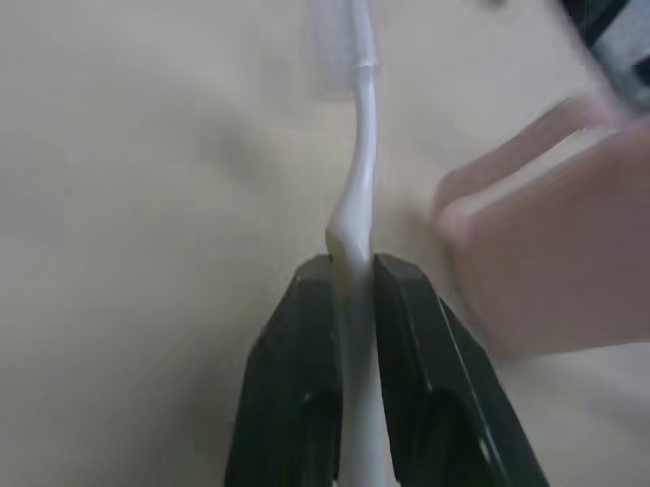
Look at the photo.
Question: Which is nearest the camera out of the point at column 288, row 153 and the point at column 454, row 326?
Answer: The point at column 454, row 326 is nearer the lens.

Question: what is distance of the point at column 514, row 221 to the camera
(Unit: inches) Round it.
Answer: Approximately 6 in.

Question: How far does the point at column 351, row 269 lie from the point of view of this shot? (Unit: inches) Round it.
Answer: Maybe 4 in.

